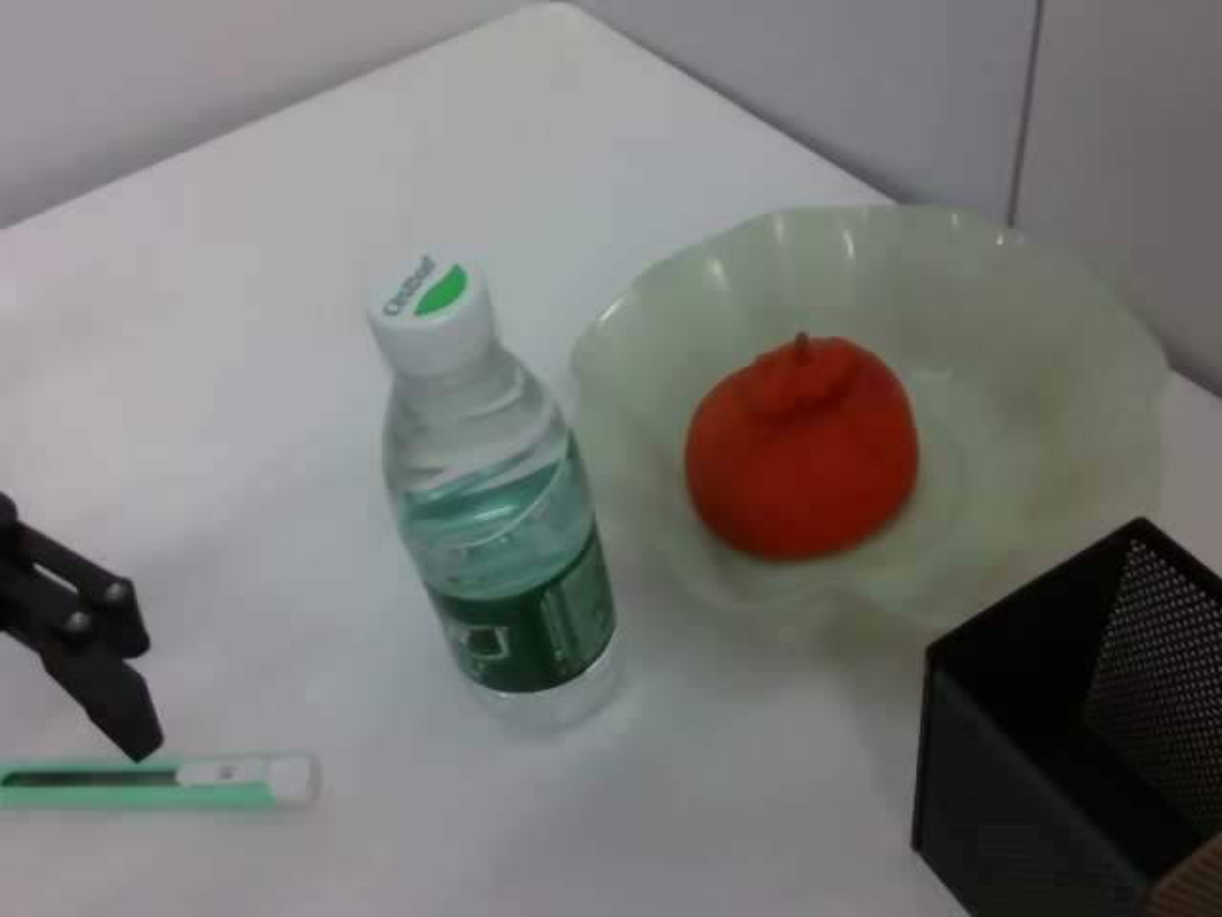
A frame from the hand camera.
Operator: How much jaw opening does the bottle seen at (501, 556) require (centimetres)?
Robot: About 5.7cm
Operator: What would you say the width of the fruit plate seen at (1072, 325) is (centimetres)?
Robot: About 22.0cm
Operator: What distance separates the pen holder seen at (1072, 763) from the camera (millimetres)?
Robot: About 370mm
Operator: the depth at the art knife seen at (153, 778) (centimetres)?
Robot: About 40.3cm
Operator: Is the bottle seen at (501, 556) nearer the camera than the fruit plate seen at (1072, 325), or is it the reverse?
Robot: The bottle
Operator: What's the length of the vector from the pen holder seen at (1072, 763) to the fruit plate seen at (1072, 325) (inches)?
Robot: About 6.8in
